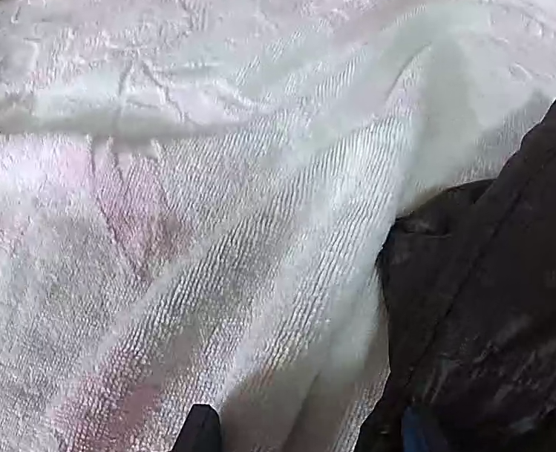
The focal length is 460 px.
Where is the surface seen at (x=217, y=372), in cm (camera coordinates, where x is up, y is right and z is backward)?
(-4.5, -1.9, -13.5)

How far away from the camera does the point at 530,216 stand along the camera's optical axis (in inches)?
5.87

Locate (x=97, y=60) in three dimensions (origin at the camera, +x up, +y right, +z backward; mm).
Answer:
(103, -108, -248)

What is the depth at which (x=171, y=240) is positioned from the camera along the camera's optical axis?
6.54 inches

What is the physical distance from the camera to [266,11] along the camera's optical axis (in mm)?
276

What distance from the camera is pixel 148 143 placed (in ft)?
0.616

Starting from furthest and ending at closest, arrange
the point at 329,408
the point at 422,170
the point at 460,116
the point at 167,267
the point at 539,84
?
the point at 539,84 > the point at 460,116 > the point at 422,170 > the point at 167,267 > the point at 329,408

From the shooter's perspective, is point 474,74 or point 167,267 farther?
point 474,74

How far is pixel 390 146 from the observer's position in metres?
0.184

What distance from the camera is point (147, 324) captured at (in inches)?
5.75

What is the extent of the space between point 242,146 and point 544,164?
0.413ft

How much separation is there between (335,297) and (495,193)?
7.2 centimetres

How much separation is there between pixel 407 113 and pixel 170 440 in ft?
0.547

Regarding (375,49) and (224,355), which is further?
(375,49)

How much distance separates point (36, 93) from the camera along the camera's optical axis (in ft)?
0.775

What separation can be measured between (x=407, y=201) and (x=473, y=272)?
0.045 metres

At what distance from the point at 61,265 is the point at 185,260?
2.05 inches

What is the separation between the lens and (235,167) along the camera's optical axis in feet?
0.593

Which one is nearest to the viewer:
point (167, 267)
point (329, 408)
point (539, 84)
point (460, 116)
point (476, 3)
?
point (329, 408)

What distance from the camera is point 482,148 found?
20.5 centimetres

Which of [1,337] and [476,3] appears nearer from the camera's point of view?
[1,337]

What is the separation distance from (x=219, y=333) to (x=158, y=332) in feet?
0.068

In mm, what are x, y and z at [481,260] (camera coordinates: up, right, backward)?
(-10, 66, -138)
